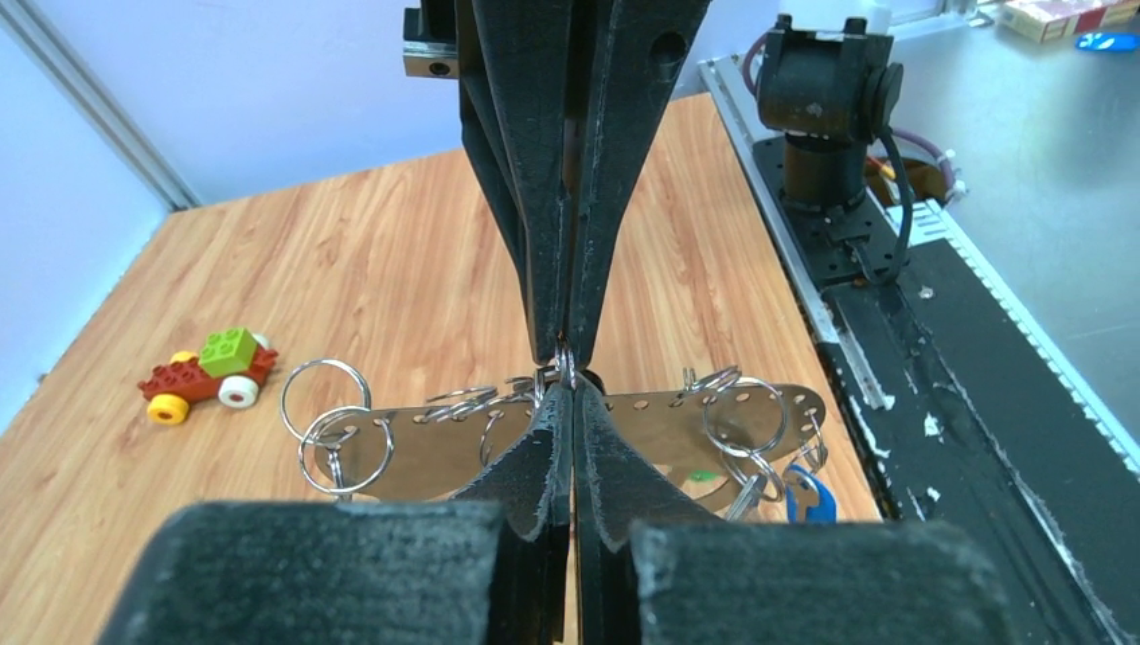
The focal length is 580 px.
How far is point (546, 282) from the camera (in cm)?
14.2
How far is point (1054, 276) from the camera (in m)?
0.393
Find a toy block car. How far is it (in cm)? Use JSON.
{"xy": [179, 383], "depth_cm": 47.7}
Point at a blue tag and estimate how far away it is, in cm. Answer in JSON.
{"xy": [1094, 40], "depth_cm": 56.0}
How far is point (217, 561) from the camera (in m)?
0.032
